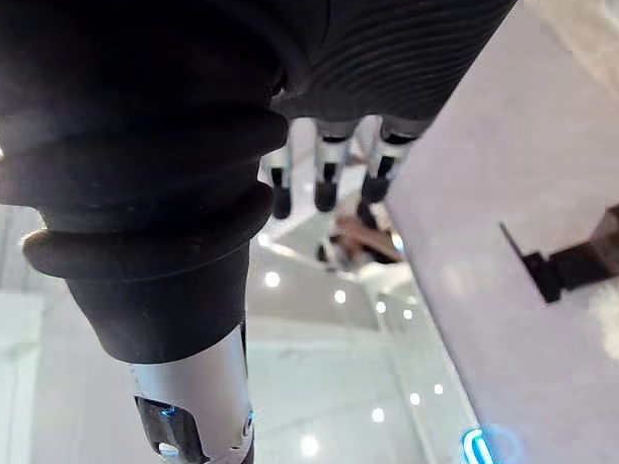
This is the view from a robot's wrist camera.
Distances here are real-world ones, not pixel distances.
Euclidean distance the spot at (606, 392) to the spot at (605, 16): 14.6 inches
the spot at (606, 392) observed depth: 12.2 inches
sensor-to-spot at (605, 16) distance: 11.1 inches
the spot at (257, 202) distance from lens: 2.7 inches
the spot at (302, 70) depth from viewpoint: 2.6 inches
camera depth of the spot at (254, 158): 2.4 inches
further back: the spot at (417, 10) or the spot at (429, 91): The spot at (429, 91)
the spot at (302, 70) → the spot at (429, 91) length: 1.4 inches
